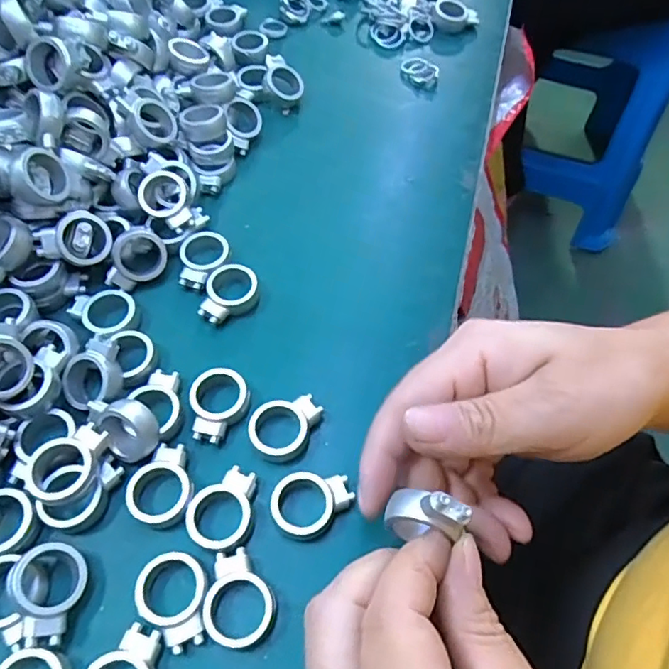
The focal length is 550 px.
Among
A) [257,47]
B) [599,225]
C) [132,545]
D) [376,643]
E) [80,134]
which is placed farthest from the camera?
[599,225]

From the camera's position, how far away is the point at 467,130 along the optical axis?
1.186ft

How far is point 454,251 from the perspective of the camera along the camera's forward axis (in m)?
0.31

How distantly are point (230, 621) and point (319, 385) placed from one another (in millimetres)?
106

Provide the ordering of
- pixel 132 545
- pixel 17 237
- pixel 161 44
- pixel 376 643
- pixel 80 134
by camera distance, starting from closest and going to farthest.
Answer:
1. pixel 376 643
2. pixel 132 545
3. pixel 17 237
4. pixel 80 134
5. pixel 161 44

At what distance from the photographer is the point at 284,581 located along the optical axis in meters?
0.22

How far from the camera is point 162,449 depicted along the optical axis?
237 millimetres

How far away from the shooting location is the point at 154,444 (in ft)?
0.78

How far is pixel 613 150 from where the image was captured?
1.05m

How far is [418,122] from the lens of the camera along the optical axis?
0.37 metres

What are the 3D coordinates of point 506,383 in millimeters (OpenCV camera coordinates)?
(61, 17, 199)

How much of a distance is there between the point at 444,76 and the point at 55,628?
384 millimetres

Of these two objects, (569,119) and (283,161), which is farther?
(569,119)

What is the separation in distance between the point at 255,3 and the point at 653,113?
856 mm

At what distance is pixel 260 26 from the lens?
412 millimetres

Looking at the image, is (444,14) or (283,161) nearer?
(283,161)

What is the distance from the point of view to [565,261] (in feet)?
4.01

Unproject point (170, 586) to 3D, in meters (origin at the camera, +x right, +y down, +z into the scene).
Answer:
(-0.064, 0.098, 0.217)

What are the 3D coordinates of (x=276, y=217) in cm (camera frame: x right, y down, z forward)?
(-3.4, -6.8, 32.3)

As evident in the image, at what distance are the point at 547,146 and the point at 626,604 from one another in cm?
134.1

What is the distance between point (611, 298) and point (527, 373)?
1.19 metres

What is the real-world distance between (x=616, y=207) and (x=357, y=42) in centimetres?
92.6

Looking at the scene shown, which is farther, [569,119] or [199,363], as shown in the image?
[569,119]
